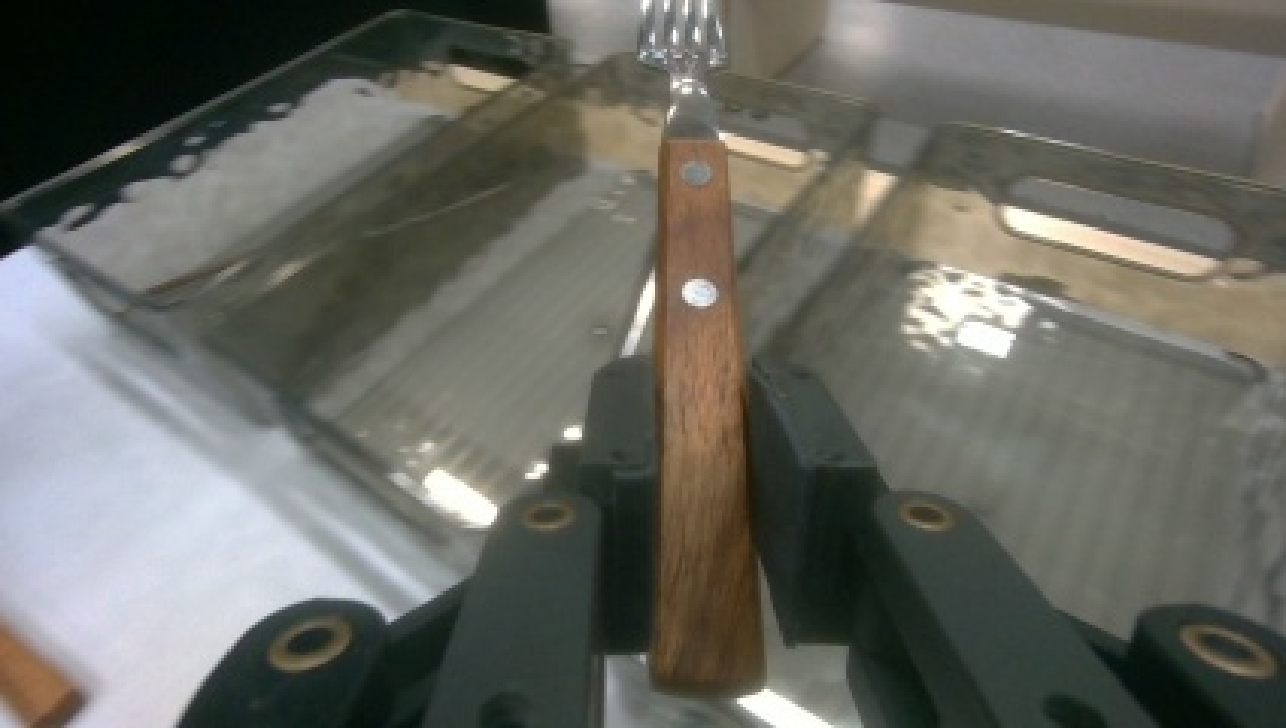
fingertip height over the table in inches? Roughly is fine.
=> 6 inches
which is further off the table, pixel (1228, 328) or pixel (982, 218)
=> pixel (982, 218)
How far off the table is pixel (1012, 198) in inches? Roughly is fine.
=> 2 inches
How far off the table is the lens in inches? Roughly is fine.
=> 9 inches
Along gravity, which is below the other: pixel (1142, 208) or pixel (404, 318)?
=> pixel (404, 318)
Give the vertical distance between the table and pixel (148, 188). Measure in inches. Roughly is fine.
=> 2 inches
